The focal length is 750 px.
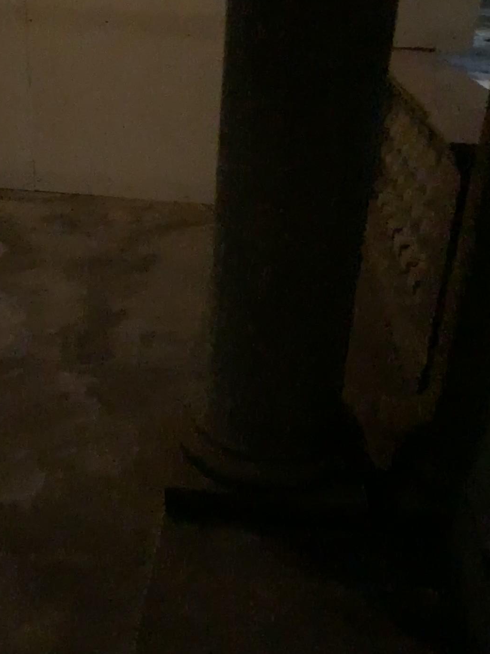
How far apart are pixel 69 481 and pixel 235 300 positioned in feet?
2.56

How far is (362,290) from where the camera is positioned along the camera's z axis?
3.31 meters

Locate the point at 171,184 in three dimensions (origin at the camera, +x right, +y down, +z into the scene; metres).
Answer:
(-0.47, -0.91, 4.73)

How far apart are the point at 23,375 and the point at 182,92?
7.78 feet

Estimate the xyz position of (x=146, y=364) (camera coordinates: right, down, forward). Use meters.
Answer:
(-0.38, 0.14, 2.90)

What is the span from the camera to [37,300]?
3.38 meters

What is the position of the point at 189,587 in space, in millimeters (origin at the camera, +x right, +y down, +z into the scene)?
(-141, 656, 1920)

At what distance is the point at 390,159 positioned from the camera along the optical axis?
3872mm

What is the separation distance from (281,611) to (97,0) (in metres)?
3.67

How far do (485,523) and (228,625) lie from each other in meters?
0.67

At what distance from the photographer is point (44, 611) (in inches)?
71.5

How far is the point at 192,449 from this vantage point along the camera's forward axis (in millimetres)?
2213

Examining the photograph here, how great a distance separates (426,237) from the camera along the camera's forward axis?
3441mm

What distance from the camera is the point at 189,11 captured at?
14.0ft

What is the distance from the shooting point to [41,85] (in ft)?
14.8

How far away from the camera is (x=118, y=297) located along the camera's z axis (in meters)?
3.45

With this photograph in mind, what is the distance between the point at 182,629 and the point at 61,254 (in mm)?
2488
